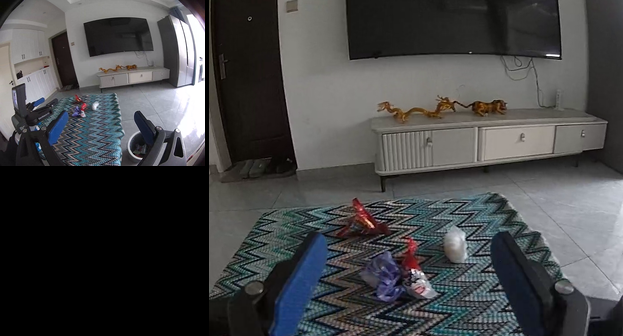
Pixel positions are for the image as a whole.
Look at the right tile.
Prompt: Which of the two, the spot at pixel column 563, row 146 or the purple wrapper at pixel column 384, row 275, is further from the camera? Answer in a sentence.
Response: The spot at pixel column 563, row 146 is the farther one.

Prompt: How far is the white TV cabinet at pixel column 490, row 140 from where the picture was taken? Tell me briefly.
Response: Depth: 1.64 m.

Prompt: What's the depth to the spot at pixel column 422, row 71? Tell me briefly.
Response: Maybe 1.67 m.

Prompt: what depth is the white crumpled wad at pixel column 455, row 245 at
Tell me briefly.
Response: Roughly 0.41 m from the viewpoint.

Prompt: I want to know how far the white TV cabinet at pixel column 490, row 140 is from the spot at pixel column 593, row 68. Tell me briefly.
Response: roughly 1.27 m

Prompt: Measure the dark door at pixel column 249, row 67 to the purple wrapper at pixel column 384, row 275, straight line. Tell me briefly.
Response: Around 2.46 m.

Prompt: The dark door at pixel column 249, row 67 further away than the red wrapper at pixel column 363, row 220?
Response: Yes.

